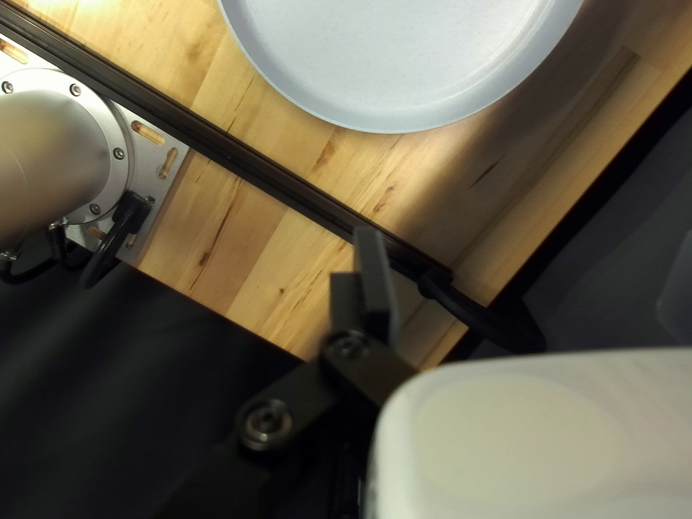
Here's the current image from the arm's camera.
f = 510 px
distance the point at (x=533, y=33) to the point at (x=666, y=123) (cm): 11.9
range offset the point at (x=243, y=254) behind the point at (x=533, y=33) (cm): 8.5
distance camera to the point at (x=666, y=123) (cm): 38.0
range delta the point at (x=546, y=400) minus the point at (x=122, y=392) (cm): -35.3
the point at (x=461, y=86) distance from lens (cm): 37.3
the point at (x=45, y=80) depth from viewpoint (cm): 37.7
